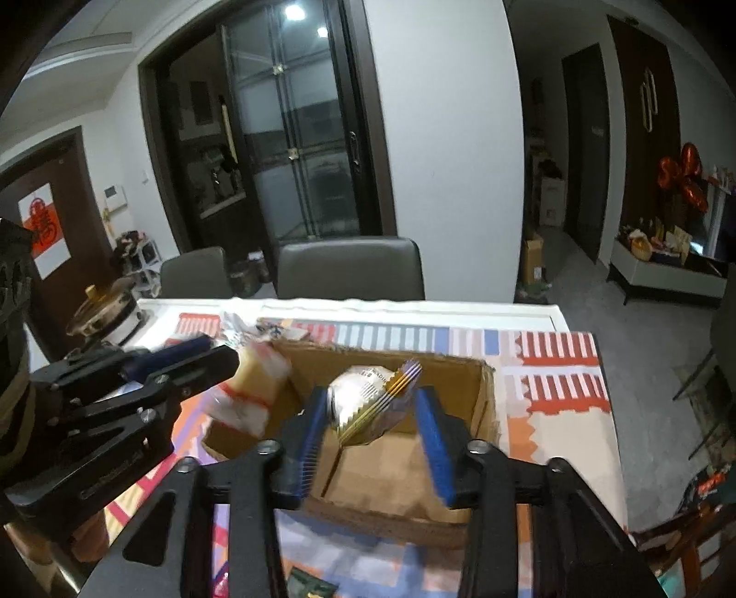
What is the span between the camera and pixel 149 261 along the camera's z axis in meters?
1.680

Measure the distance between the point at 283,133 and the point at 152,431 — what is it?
156.8 centimetres

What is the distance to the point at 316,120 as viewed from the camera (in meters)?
1.141

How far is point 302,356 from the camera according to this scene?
0.986 ft

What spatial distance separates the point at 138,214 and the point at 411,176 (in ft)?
6.748

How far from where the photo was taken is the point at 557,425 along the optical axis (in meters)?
0.311

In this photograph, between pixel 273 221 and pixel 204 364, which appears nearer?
pixel 204 364

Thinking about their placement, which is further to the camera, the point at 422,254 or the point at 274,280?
the point at 274,280

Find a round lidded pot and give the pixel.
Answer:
[106,317]

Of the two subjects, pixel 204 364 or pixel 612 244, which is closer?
pixel 204 364

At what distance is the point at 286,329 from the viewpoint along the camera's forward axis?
1.640 feet

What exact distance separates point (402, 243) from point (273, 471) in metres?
0.605

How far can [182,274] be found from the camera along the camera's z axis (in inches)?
33.84

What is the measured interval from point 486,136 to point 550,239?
216.0cm

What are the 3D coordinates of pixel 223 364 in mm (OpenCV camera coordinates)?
(-76, 24, 130)

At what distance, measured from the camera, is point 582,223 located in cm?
227.2

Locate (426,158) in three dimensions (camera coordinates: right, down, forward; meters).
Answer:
(0.232, -0.682, 1.075)

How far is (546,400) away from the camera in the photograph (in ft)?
1.144
